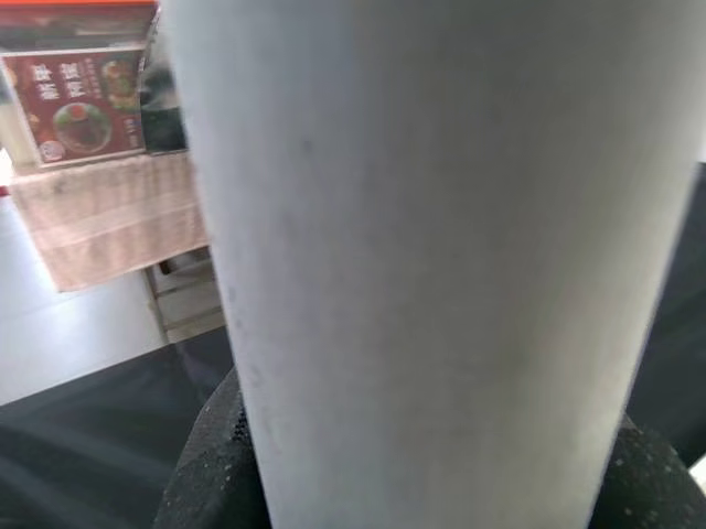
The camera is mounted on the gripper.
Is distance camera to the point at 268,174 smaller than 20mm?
no

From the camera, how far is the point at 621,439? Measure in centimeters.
6.5cm, roughly.

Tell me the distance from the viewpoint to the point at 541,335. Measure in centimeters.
Looks like 4.8cm.

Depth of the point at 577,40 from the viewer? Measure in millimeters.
I'd estimate 37mm.

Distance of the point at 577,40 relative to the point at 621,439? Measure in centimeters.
Roughly 5.6cm.

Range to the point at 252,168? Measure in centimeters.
I'd estimate 4.3cm.

